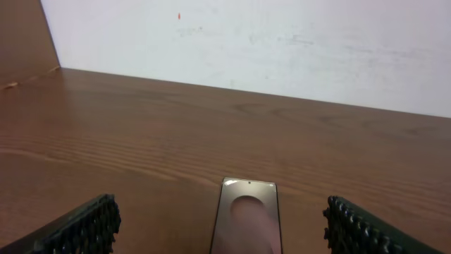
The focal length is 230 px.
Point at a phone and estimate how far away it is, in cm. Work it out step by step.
Pixel: (246, 232)
Endpoints: (216, 215), (278, 215)
Apparent size = 278 - 216 = 62 px
Real size ≈ 7.8 cm
Depth = focal length * real size / apparent size = 230 * 7.8 / 62 = 28.9 cm
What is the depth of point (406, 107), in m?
0.60
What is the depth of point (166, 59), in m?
0.60
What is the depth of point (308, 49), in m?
0.55
